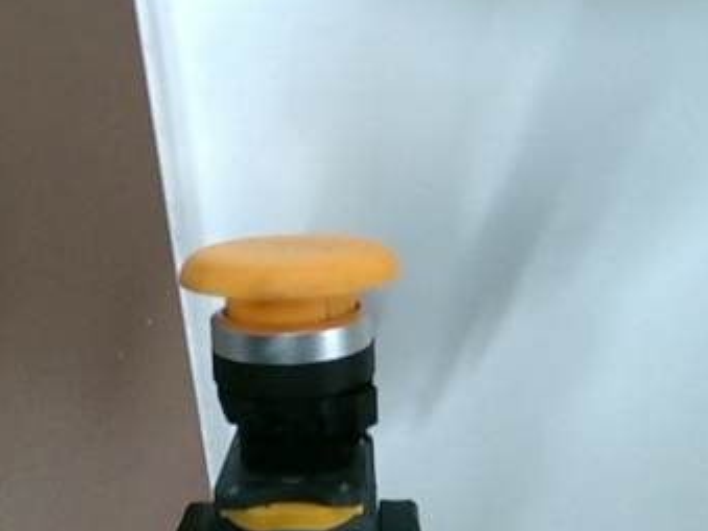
Prompt: I'd like the real length of the yellow cap, please.
[1] 6.0 centimeters
[2] 3.7 centimeters
[3] 9.8 centimeters
[4] 15.9 centimeters
Response: [2] 3.7 centimeters

Prompt: Need depth of the yellow cap from the camera.
[1] 9.2 centimeters
[2] 13.8 centimeters
Response: [2] 13.8 centimeters

